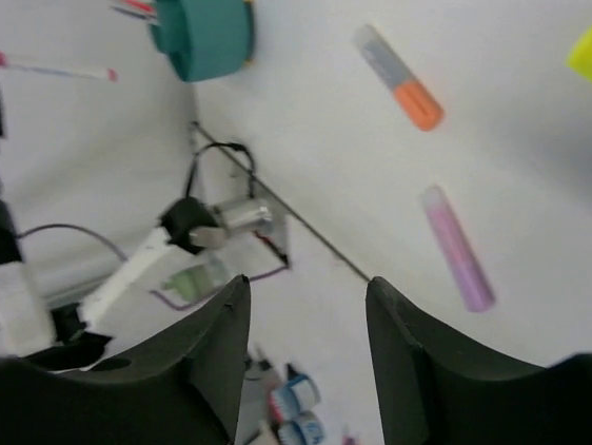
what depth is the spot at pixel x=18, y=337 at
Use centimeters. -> It's about 59 centimeters away.
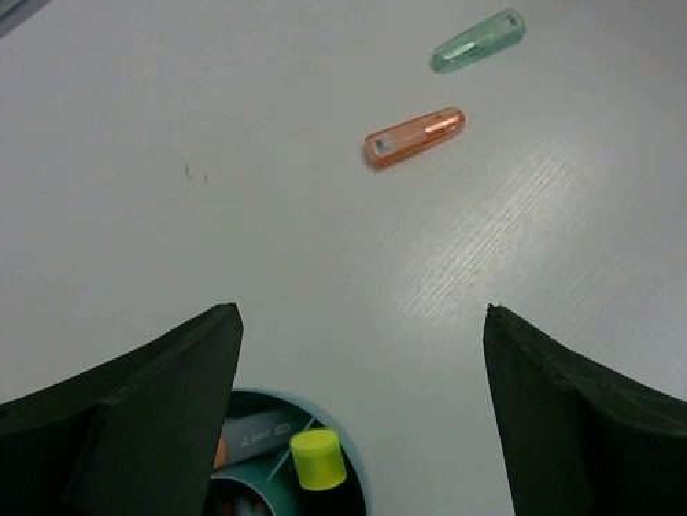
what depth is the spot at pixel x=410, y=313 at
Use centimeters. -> It's about 40 centimeters away.
